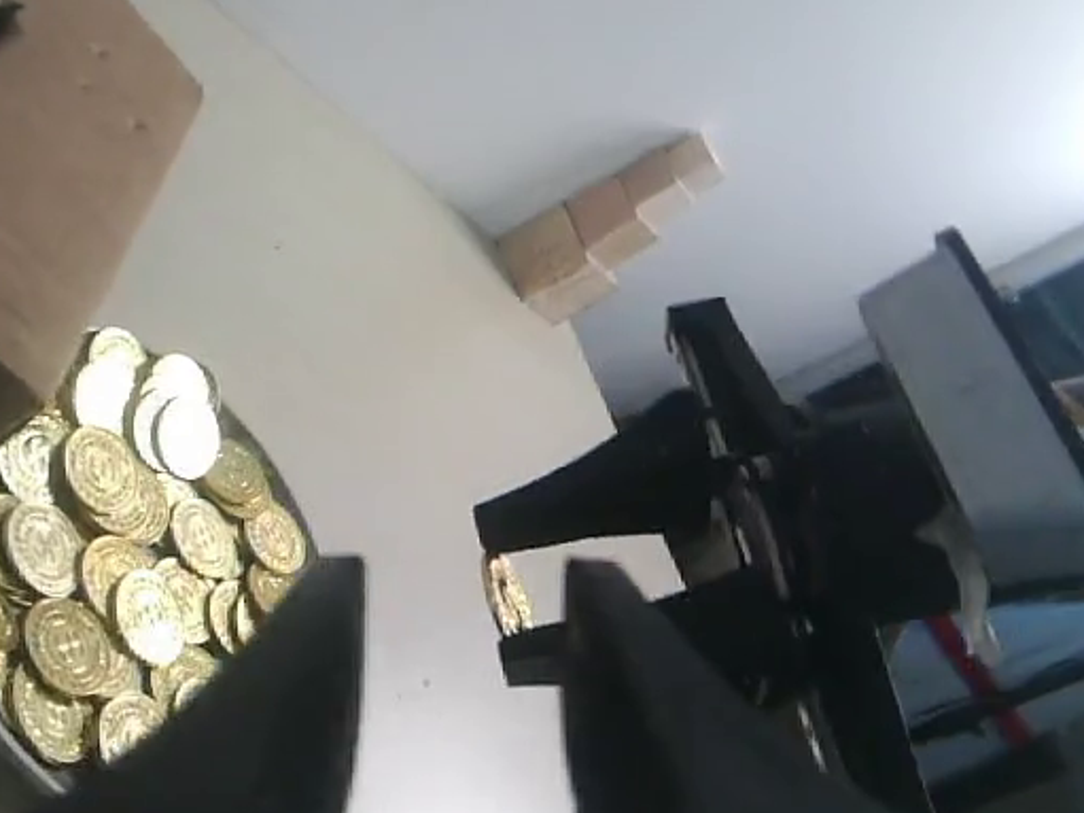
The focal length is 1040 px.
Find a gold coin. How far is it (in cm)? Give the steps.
Pixel: (145, 612)
Endpoints: (127, 576), (169, 660)
Apparent size = sqrt((169 - 127)**2 + (660 - 576)**2) = 94 px
Real size ~ 3.2 cm
Distance = focal length * real size / apparent size = 1040 * 3.2 / 94 = 35.4 cm
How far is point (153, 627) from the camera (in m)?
0.358
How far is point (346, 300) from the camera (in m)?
0.646
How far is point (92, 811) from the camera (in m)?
0.068
